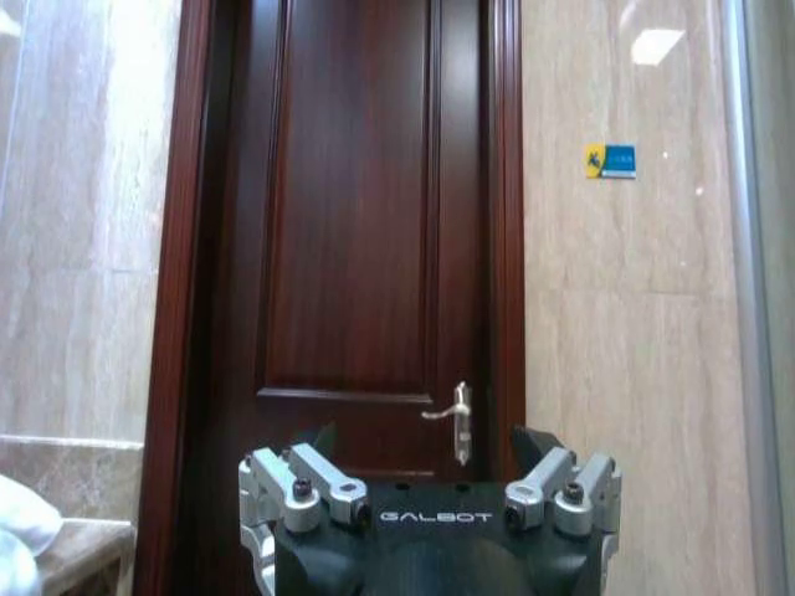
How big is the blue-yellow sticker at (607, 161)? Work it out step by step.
Actual size ≈ 12.0 cm
Opposite edges: (586, 161), (635, 161)
Apparent size = 635 − 586 = 49 px
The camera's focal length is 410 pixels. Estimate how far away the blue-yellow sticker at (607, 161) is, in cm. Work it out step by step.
Depth = focal length × actual size / apparent size = 410 × 12.0 / 49 = 100.4 cm
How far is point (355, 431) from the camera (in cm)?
94.7
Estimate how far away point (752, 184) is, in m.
0.93
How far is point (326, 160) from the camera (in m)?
1.01
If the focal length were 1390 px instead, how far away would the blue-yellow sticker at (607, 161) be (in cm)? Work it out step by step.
Depth = focal length × actual size / apparent size = 1390 × 12.0 / 49 = 340.4 cm
